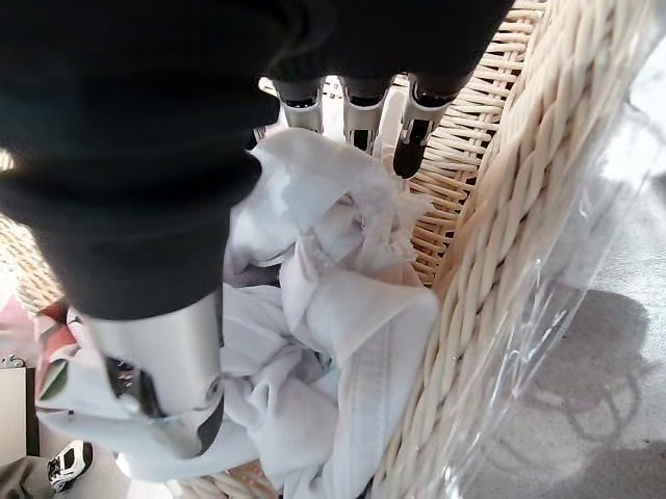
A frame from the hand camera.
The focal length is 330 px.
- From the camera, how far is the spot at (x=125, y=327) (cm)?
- 7.3 cm.
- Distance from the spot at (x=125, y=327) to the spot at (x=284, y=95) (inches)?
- 3.6 in.
